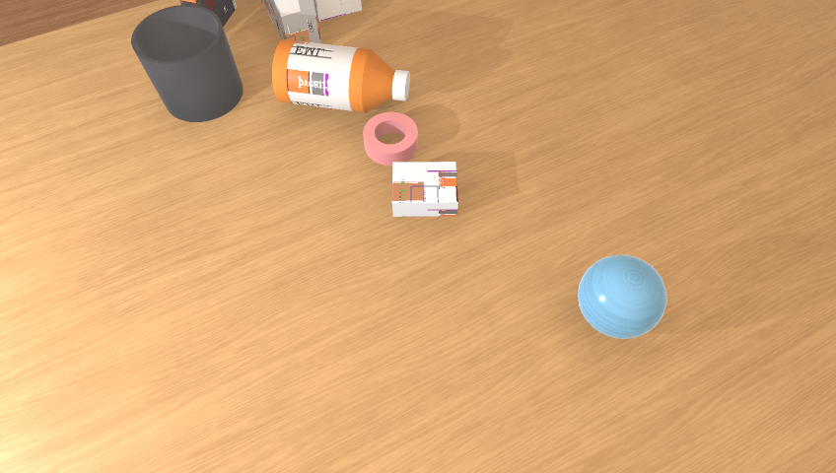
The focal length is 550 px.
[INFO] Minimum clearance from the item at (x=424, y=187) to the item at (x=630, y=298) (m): 0.127
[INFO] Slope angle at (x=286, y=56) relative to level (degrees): 19
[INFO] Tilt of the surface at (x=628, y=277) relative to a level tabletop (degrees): 8
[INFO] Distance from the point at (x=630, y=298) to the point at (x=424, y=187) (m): 0.203
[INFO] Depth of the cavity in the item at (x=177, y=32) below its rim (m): 0.073
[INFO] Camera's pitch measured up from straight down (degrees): 31
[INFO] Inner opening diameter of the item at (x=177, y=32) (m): 0.080
